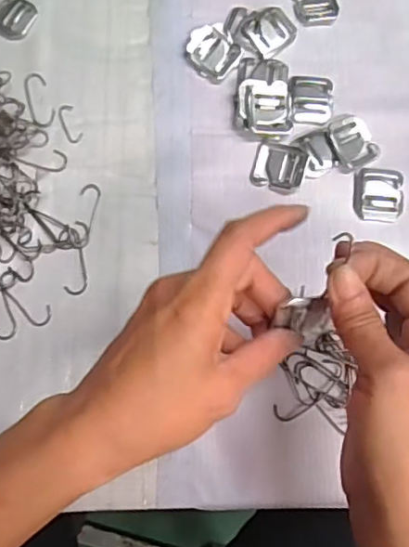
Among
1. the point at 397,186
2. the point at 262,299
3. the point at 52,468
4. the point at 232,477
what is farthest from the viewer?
the point at 397,186

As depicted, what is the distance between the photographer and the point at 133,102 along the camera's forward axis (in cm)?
39.5

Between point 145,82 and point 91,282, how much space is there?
14.9 centimetres

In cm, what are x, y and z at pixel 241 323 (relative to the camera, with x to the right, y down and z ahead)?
(1.9, 2.6, 30.2)

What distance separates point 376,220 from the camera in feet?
1.258

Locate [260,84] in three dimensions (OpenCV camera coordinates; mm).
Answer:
(38, -129, 390)

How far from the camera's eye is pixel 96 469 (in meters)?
0.238

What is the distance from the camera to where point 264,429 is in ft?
1.138

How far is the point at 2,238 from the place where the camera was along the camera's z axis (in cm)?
36.3

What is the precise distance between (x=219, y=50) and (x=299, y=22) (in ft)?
0.213

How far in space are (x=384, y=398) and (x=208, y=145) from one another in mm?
220

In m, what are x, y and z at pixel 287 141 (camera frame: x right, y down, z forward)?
(0.057, -0.090, 0.390)

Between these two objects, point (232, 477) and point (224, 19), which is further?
point (224, 19)

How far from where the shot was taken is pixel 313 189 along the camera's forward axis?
382 millimetres

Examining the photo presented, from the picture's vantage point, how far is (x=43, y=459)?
0.233 m

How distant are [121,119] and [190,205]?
0.081 meters

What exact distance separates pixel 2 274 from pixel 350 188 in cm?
23.4

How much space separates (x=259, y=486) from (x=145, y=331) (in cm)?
15.2

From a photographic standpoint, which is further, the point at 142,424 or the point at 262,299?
the point at 262,299

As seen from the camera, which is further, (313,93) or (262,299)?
(313,93)

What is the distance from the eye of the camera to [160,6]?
415 millimetres

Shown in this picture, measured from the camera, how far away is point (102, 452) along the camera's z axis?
0.237m

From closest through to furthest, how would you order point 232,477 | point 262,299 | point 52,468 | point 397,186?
1. point 52,468
2. point 262,299
3. point 232,477
4. point 397,186
